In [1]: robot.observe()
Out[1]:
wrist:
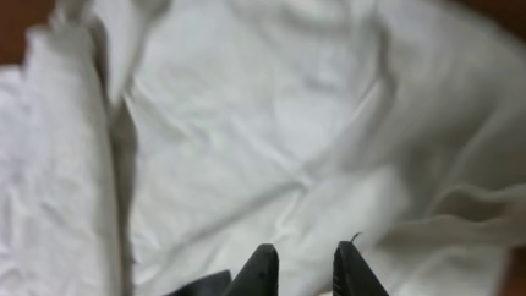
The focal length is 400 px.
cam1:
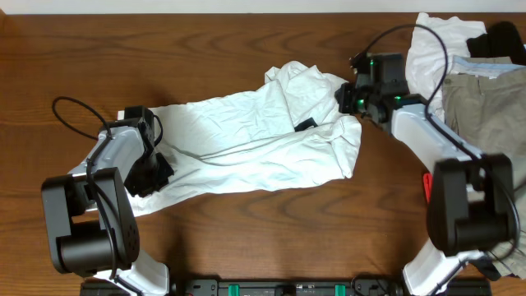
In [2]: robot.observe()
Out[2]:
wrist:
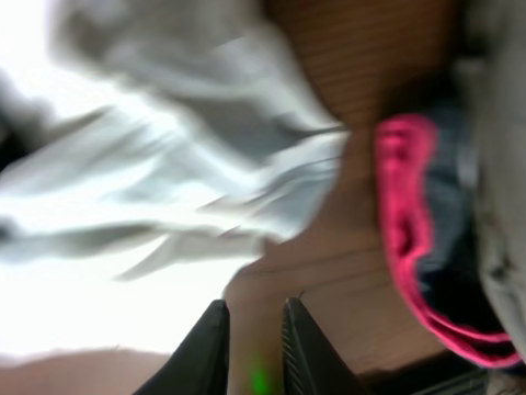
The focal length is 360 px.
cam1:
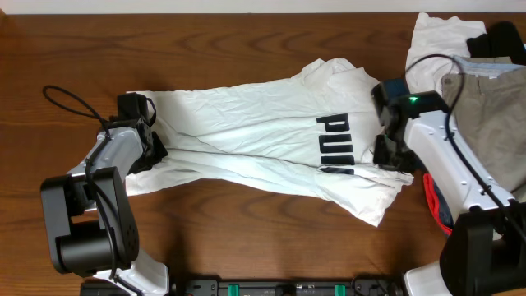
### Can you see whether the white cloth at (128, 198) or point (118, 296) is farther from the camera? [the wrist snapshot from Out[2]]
point (118, 296)

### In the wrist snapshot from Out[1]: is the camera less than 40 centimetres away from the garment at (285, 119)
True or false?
true

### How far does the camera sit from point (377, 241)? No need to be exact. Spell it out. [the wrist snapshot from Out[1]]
fourteen centimetres

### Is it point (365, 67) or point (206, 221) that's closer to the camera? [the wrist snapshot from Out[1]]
point (365, 67)

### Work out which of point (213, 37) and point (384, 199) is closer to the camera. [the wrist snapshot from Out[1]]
point (384, 199)

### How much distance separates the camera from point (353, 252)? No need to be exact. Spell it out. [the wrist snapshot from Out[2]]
twenty-three centimetres

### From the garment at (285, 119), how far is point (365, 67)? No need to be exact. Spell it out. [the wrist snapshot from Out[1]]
four centimetres

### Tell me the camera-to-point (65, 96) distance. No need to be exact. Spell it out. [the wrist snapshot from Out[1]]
twenty-two centimetres

